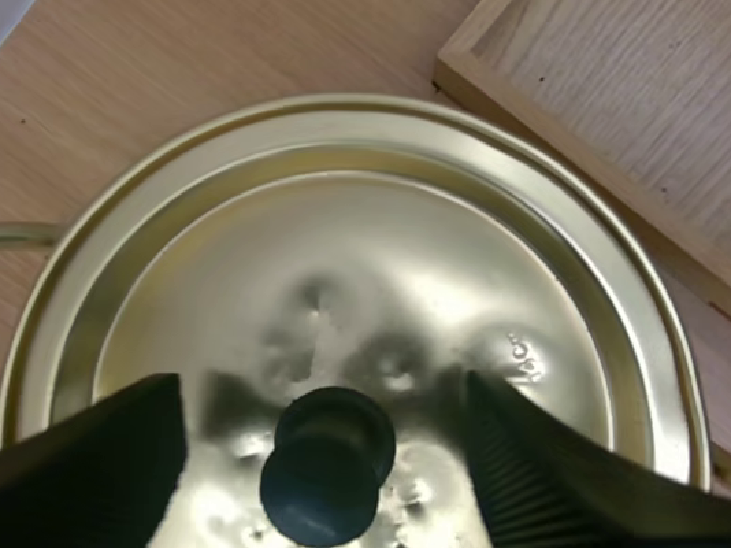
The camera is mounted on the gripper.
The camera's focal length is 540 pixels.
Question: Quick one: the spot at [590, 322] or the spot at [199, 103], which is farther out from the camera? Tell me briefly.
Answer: The spot at [199, 103], by depth.

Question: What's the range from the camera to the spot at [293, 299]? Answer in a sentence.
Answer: It's roughly 13 centimetres from the lens.

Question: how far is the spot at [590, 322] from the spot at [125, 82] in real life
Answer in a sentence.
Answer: My estimate is 19 centimetres.

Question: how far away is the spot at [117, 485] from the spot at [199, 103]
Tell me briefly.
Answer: 16 centimetres or so.

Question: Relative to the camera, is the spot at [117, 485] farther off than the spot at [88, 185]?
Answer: No

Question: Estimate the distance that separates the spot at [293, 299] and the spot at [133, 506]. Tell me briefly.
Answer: ~5 centimetres

